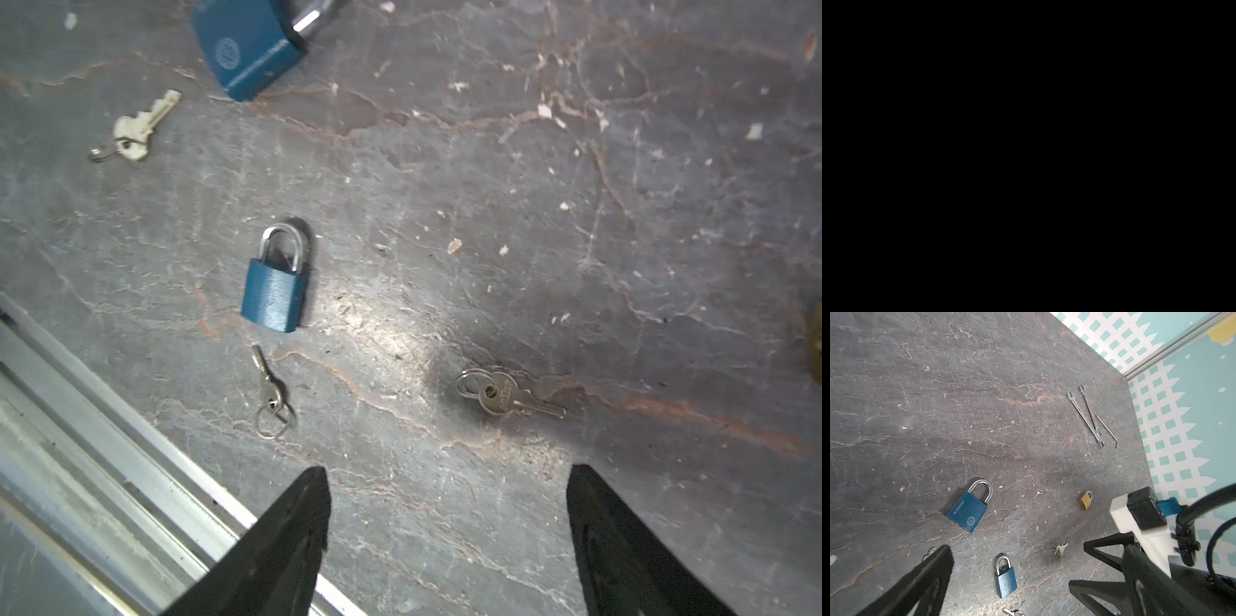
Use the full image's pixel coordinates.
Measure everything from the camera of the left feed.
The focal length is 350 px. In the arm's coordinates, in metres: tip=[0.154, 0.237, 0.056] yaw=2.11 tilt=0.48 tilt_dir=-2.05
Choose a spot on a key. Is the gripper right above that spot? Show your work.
Key: at (509, 397)
Where the gripper would land: (474, 422)
Gap right in the picture ≈ 0.013 m
Gap up in the picture ≈ 0.011 m
Picture right, in the arm's axes = (cos(yaw), sin(yaw)) = (cos(2.11), sin(2.11)) = (-0.513, 0.858)
Picture up, in the arm's axes = (-sin(yaw), cos(yaw)) = (-0.858, -0.513)
Move = gap right * picture right + gap up * picture up = 0.013 * (-0.513, 0.858) + 0.011 * (-0.858, -0.513) = (-0.016, 0.006) m
Target = tip + move = (0.154, 0.237) + (-0.016, 0.006) = (0.138, 0.243) m
Length of the move = sqrt((-0.016)^2 + 0.006^2) = 0.017 m
Lined up (within 0.02 m)? 0.017 < 0.02, so yes
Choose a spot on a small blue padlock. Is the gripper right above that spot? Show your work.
Small blue padlock: at (276, 283)
Where the gripper would land: (474, 422)
Gap right in the picture ≈ -0.082 m
Gap up in the picture ≈ 0.052 m
Picture right, in the arm's axes = (cos(yaw), sin(yaw)) = (cos(2.11), sin(2.11)) = (-0.513, 0.858)
Picture up, in the arm's axes = (-sin(yaw), cos(yaw)) = (-0.858, -0.513)
Move = gap right * picture right + gap up * picture up = -0.082 * (-0.513, 0.858) + 0.052 * (-0.858, -0.513) = (-0.003, -0.097) m
Target = tip + move = (0.154, 0.237) + (-0.003, -0.097) = (0.151, 0.140) m
Length of the move = sqrt((-0.003)^2 + (-0.097)^2) = 0.097 m
Lined up (within 0.02 m)? 0.097 >= 0.02, so no
